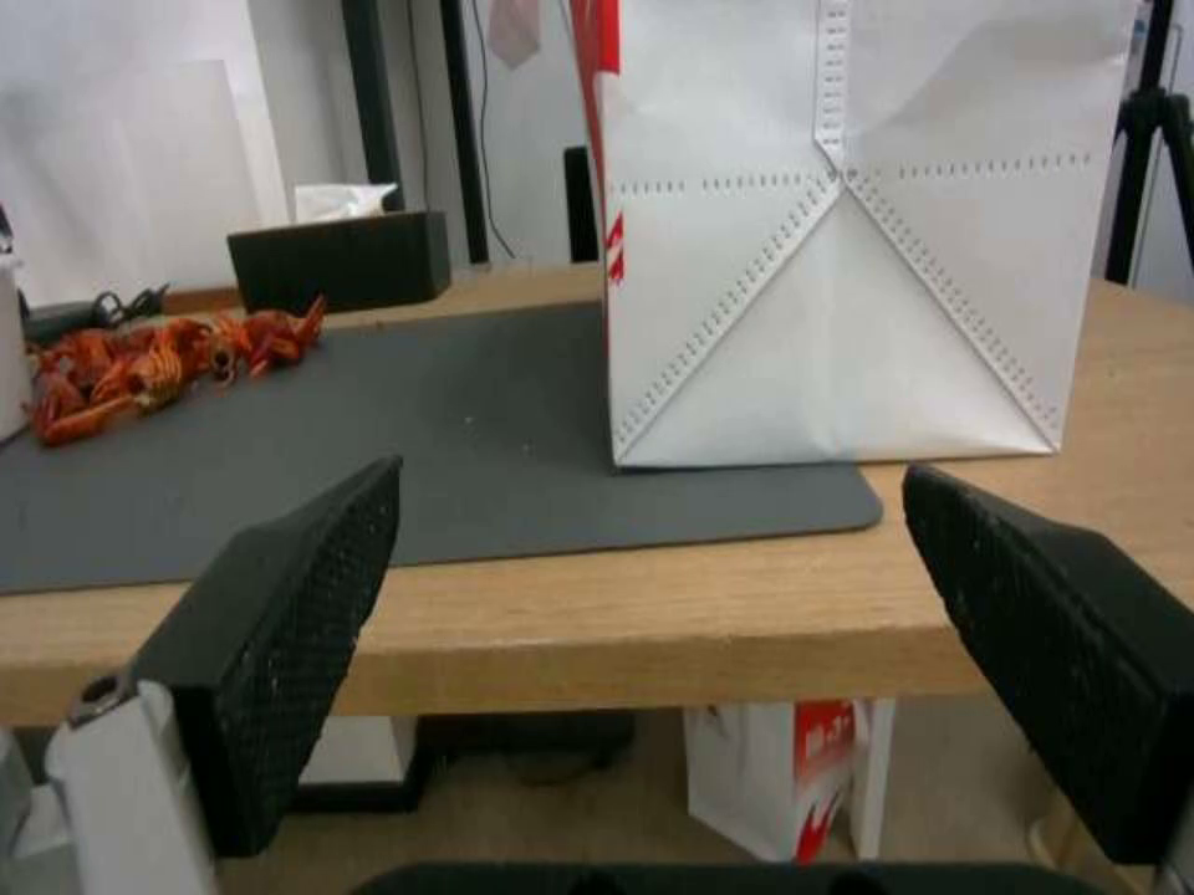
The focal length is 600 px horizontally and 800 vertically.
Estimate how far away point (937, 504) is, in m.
0.11
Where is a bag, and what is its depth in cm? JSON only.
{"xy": [852, 188], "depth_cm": 24.5}
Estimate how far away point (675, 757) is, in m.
1.20
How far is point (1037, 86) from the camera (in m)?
0.22
